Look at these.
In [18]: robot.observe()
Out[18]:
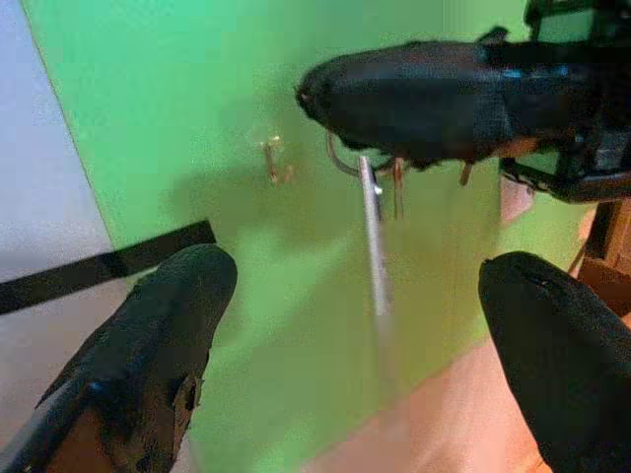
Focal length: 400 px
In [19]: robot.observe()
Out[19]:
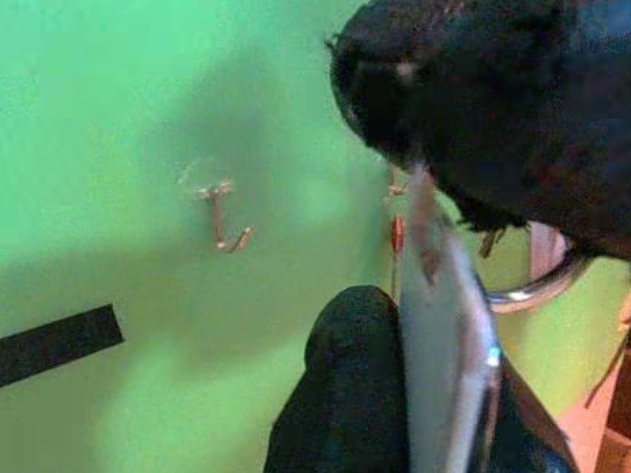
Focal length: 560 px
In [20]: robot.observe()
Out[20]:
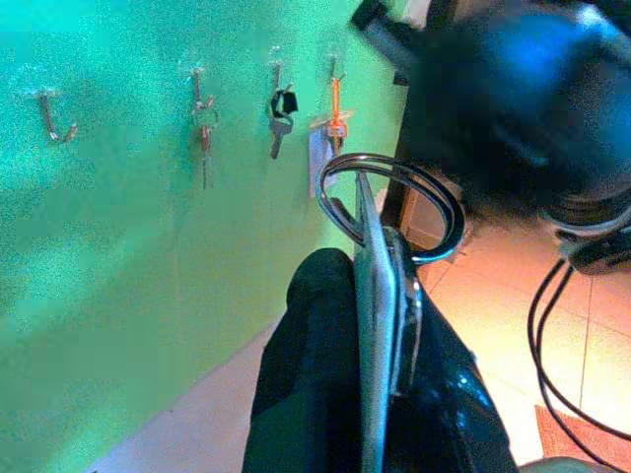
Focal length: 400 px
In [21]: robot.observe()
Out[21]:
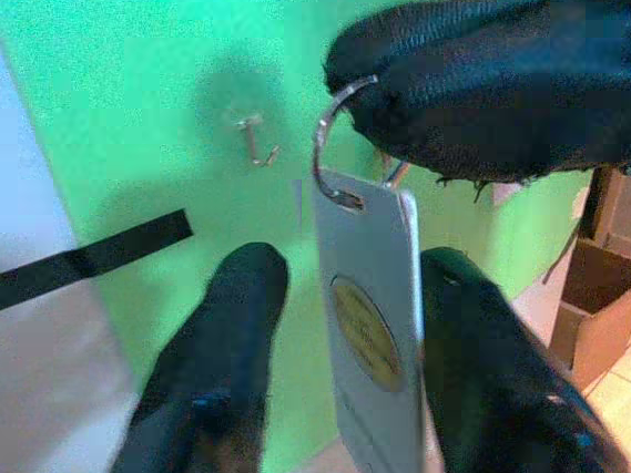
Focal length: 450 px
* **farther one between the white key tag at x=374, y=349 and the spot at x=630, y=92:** the white key tag at x=374, y=349
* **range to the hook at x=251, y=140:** 0.253 m
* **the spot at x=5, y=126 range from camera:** 0.180 m
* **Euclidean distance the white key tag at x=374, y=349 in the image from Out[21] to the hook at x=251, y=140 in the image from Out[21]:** 0.177 m
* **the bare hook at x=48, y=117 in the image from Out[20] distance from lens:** 0.211 m
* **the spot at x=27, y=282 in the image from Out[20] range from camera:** 0.237 m
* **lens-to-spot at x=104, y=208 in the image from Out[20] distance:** 0.260 m
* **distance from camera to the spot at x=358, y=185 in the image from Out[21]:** 0.082 m
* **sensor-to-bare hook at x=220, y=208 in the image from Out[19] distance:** 0.230 m
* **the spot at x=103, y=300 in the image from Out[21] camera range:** 0.236 m
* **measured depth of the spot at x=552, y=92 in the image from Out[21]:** 0.071 m
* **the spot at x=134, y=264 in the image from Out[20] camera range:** 0.297 m
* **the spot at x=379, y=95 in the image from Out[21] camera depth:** 0.074 m
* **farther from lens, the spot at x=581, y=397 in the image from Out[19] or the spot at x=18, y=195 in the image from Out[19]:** the spot at x=581, y=397 in the image from Out[19]
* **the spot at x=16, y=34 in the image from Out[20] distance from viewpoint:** 0.186 m
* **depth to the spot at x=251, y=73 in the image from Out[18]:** 0.226 m
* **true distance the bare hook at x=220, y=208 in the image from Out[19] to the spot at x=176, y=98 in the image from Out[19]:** 0.046 m
